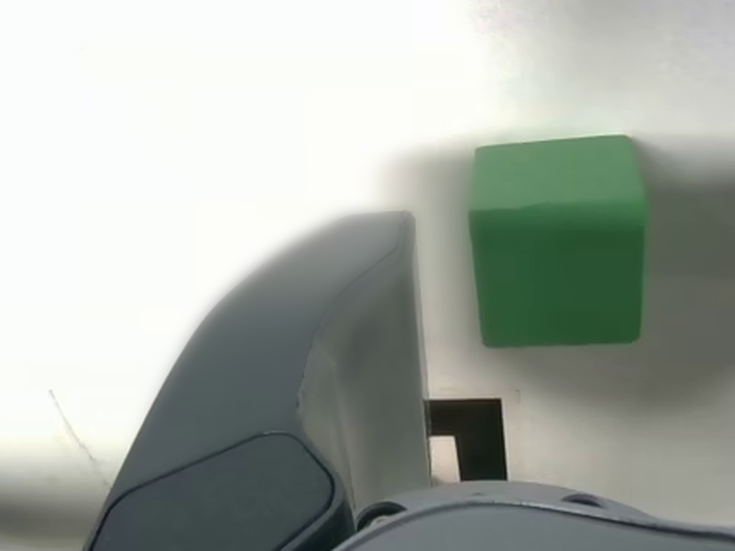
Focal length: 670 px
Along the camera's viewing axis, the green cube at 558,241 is 6 inches out.
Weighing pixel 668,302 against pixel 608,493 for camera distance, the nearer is pixel 668,302.
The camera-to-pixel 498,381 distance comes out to 9 inches.
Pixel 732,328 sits 8 inches from the camera.
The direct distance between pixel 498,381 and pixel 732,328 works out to 3 inches.
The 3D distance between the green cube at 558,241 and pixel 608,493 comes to 6 inches.
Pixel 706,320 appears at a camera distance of 8 inches.
